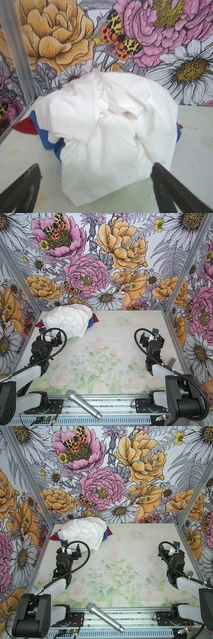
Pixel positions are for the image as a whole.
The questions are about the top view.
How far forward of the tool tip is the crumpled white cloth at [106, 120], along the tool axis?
around 0.152 metres
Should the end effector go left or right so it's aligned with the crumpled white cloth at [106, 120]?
right
